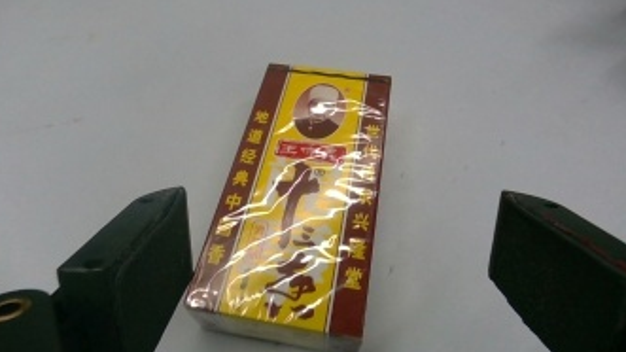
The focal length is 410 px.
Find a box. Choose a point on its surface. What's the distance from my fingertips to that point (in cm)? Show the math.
Where the fingertips would meet: at (335, 216), depth ≈ 11.4 cm
Box: at (277, 288), depth ≈ 13.5 cm
Forward = object depth − fingertip depth = 13.5 − 11.4 = 2.1 cm
Right of the fingertips ≈ -1.7 cm
Down from the fingertips ≈ 2.5 cm
Total distance = √(forward² + right² + down²) = √(2.1² + (-1.7)² + 2.5²) = 3.7 cm
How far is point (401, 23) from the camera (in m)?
0.246
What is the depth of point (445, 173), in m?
0.186
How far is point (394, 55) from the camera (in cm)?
23.1
